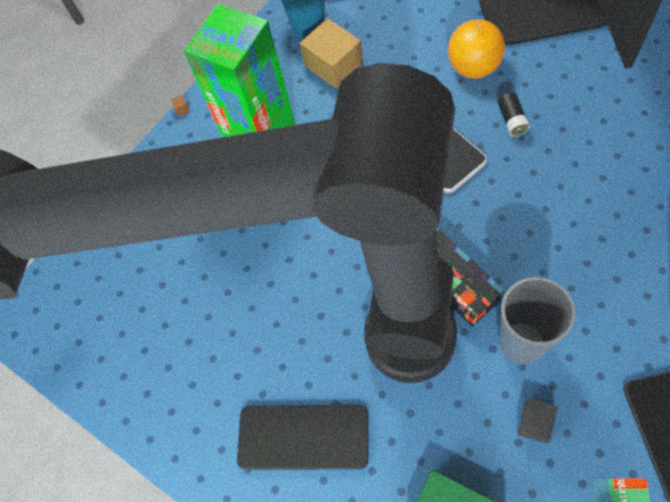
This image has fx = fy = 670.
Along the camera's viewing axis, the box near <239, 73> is 28.7 in out.
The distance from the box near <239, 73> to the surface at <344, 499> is 18.3 in.
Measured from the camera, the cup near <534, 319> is 29.1 in away.
